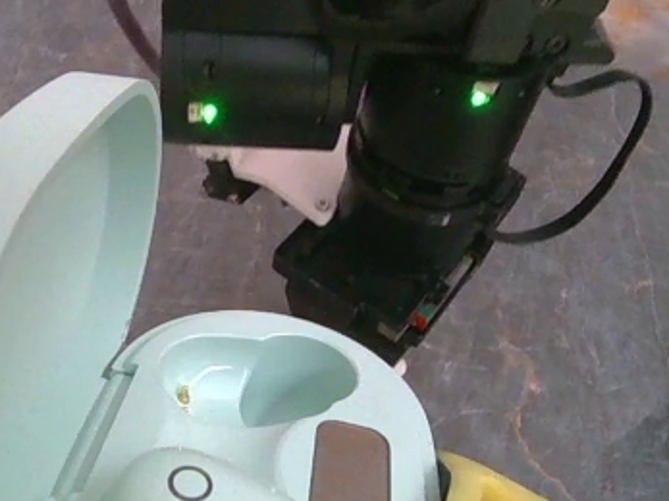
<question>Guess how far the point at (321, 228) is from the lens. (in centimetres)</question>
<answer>31.9 cm</answer>
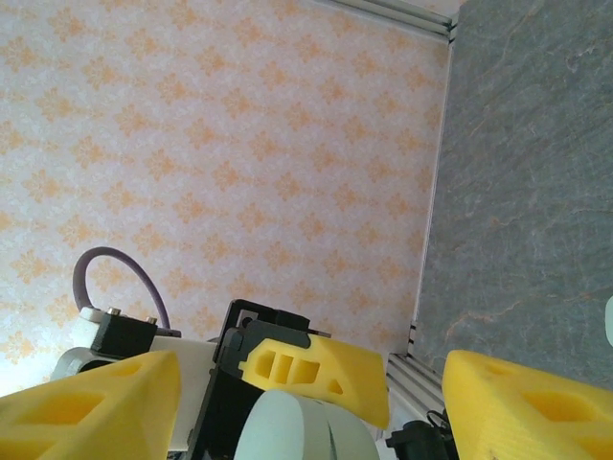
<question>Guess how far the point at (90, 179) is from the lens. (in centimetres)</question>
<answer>66.7 cm</answer>
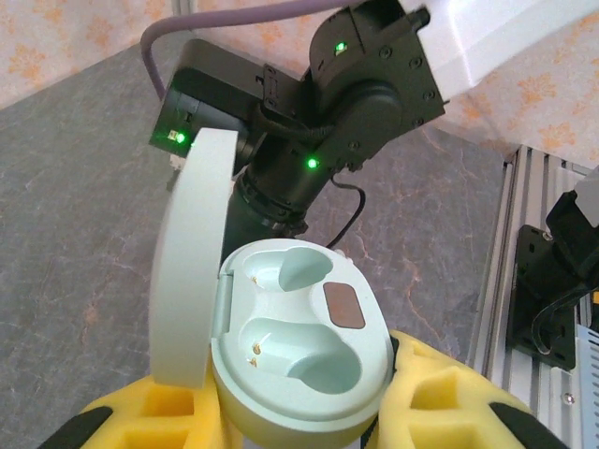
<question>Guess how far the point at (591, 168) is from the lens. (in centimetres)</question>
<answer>63.4 cm</answer>
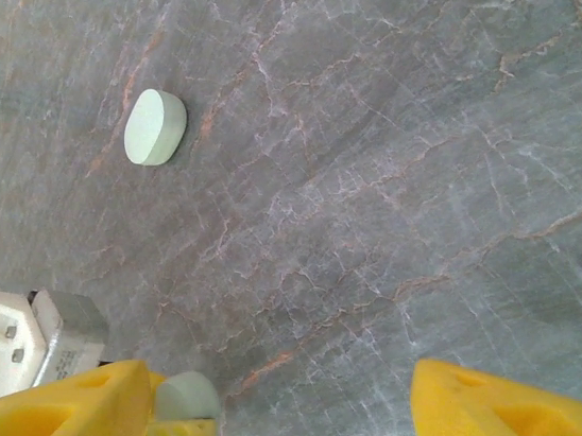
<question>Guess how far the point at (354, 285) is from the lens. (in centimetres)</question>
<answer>22.7 cm</answer>
